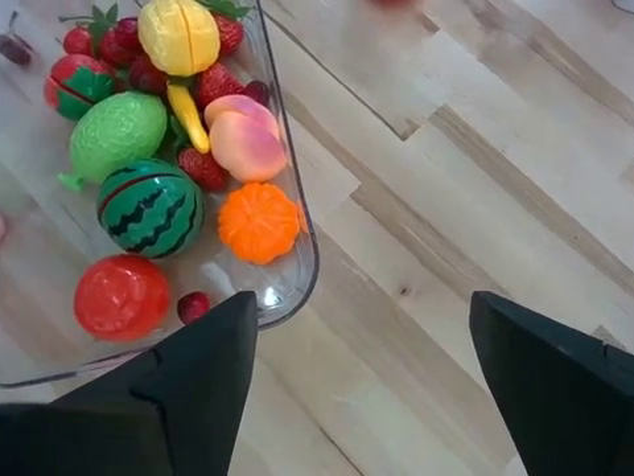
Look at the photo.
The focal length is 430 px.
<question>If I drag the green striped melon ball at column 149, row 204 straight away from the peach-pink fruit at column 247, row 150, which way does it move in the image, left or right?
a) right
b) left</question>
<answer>b)</answer>
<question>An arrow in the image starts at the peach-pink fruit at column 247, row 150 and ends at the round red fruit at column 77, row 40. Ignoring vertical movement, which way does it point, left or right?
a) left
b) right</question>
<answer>a)</answer>
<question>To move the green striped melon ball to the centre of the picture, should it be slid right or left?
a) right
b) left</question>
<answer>a)</answer>
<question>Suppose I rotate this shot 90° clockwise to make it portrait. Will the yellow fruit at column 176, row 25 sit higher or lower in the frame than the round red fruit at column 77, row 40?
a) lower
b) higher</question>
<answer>a)</answer>
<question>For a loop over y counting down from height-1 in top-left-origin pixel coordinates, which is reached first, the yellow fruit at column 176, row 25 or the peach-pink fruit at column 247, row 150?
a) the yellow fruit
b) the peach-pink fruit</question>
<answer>b)</answer>
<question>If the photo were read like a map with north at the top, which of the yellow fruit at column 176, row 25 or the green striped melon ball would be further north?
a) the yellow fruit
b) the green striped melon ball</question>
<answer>a)</answer>
